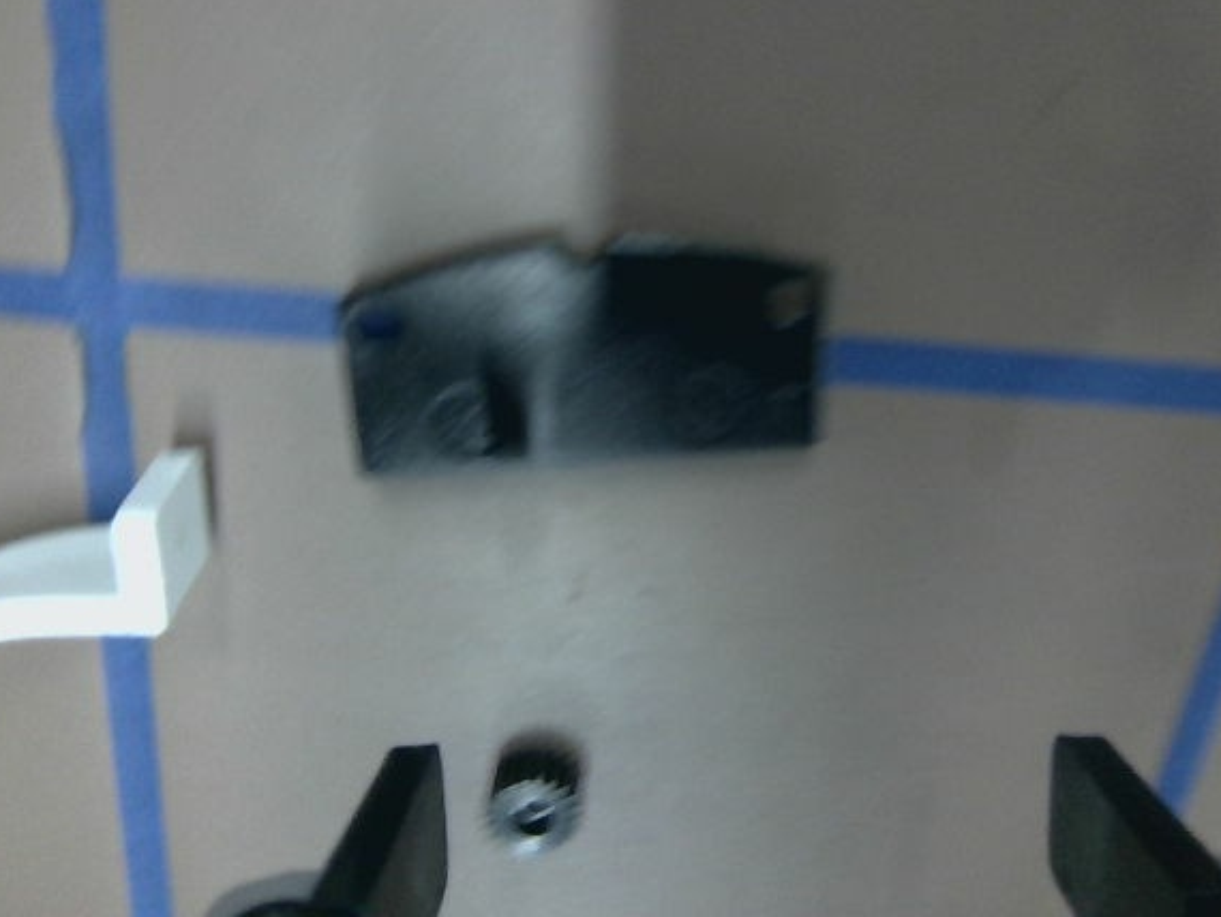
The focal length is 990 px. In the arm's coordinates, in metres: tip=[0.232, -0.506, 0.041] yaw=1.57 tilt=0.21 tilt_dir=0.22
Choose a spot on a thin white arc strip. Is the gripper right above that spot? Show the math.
Thin white arc strip: at (97, 579)
Going straight down, the gripper lands at: (710, 592)
Offset right in the image: about -0.116 m
Offset up in the image: about 0.019 m
Image right, in the arm's axes = (cos(yaw), sin(yaw)) = (cos(1.57), sin(1.57)) = (0.001, 1.000)
Image up, in the arm's axes = (-sin(yaw), cos(yaw)) = (-1.000, 0.001)
Move = offset right * image right + offset up * image up = -0.116 * (0.001, 1.000) + 0.019 * (-1.000, 0.001) = (-0.019, -0.116) m
Goal = tip + move = (0.232, -0.506) + (-0.019, -0.116) = (0.213, -0.622) m
Distance to move = sqrt((-0.019)^2 + (-0.116)^2) = 0.118 m
Lined up (within 0.02 m)? 0.118 >= 0.02, so no
